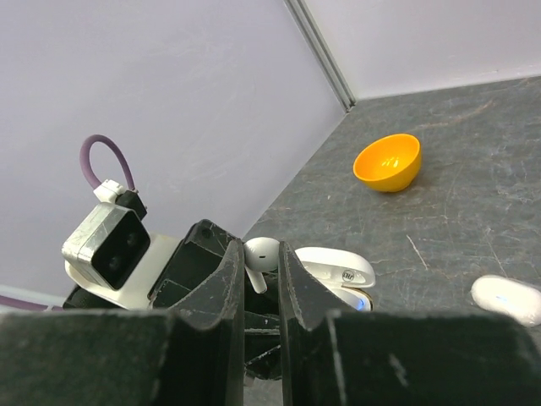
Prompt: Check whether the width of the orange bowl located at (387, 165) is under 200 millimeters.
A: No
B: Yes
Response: B

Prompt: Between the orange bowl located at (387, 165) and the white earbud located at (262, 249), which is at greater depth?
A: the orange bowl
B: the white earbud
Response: A

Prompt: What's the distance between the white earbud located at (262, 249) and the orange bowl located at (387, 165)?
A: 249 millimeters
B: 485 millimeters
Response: B

